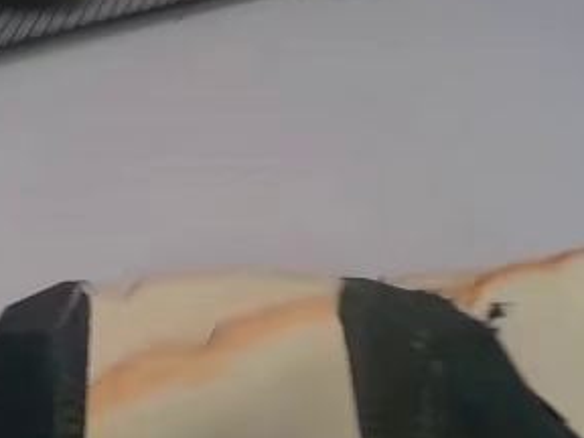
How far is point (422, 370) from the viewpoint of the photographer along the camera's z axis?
8.0 centimetres

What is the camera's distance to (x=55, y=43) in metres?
0.274

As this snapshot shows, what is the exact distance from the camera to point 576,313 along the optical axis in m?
0.192

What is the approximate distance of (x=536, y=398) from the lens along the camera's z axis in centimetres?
7.6

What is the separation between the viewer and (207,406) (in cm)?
16.0

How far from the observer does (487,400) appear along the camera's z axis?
7.4 centimetres

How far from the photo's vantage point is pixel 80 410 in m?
0.082

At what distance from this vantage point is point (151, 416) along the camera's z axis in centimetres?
15.7

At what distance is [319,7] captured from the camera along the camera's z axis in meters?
0.313
